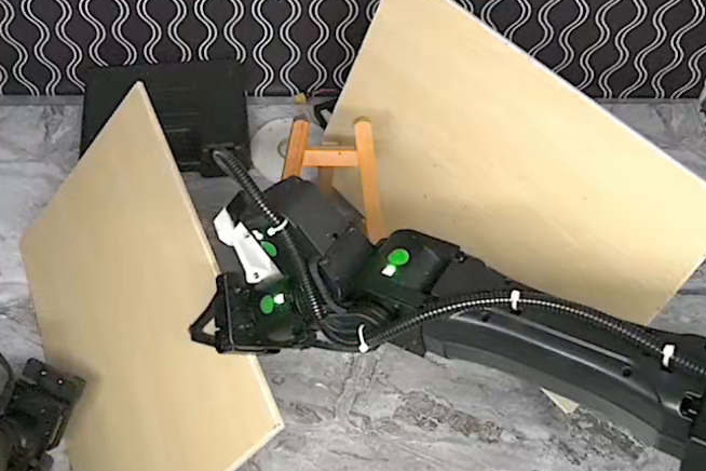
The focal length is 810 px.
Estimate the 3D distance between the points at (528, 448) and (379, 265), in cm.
43.8
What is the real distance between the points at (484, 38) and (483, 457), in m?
0.460
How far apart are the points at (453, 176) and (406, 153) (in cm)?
6.4
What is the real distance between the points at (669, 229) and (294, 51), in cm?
63.5
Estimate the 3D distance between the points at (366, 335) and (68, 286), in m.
0.528
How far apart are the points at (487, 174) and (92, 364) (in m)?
0.486
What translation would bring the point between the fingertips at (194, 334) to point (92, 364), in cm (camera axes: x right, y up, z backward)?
-12.8, -5.6, -12.1
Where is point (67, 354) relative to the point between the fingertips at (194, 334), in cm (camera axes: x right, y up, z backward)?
-17.0, -5.5, -17.2
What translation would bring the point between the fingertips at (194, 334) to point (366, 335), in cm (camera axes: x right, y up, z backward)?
14.6, 3.5, 19.8
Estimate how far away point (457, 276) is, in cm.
57.5
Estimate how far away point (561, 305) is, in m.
0.522
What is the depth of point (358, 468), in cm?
88.4
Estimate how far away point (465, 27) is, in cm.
86.6
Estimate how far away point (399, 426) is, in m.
0.913
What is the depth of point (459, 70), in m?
0.870
